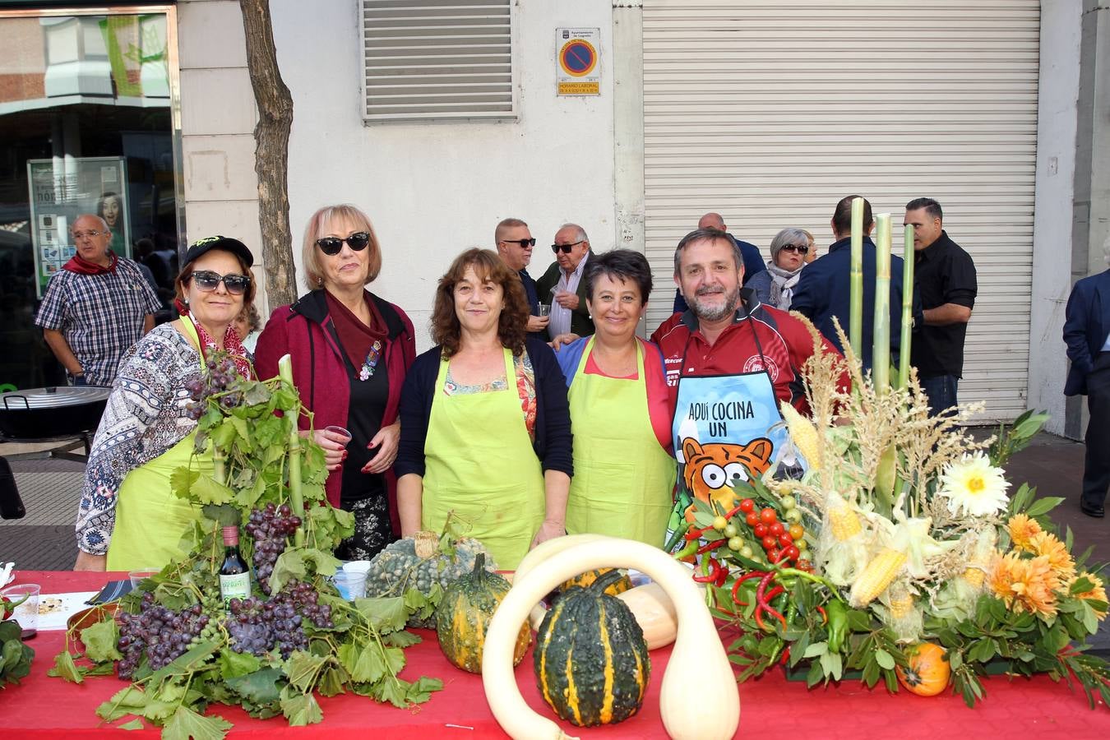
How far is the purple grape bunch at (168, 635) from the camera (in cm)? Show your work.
Edge pixels: (118, 676), (207, 615)
True span ~ 22.8 cm
Apparent span = sqrt((207 - 118)**2 + (676 - 615)**2) = 108 px
Focal length ~ 940 px
Depth = focal length * true span / apparent span = 940 * 22.8 / 108 = 198.4 cm
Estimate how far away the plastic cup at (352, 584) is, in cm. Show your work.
Edge pixels: (349, 564), (349, 601)
True span ~ 9.5 cm
Apparent span = 601 - 564 = 37 px
Depth = focal length * true span / apparent span = 940 * 9.5 / 37 = 241.4 cm
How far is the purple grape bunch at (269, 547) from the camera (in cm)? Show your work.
Edge pixels: (289, 507), (255, 580)
True span ~ 17.9 cm
Apparent span = sqrt((289 - 255)**2 + (580 - 507)**2) = 81 px
Depth = focal length * true span / apparent span = 940 * 17.9 / 81 = 207.7 cm
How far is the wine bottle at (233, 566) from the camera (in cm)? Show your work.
Edge pixels: (224, 526), (227, 606)
True span ~ 17.8 cm
Apparent span = sqrt((227 - 224)**2 + (606 - 526)**2) = 80 px
Depth = focal length * true span / apparent span = 940 * 17.8 / 80 = 209.2 cm
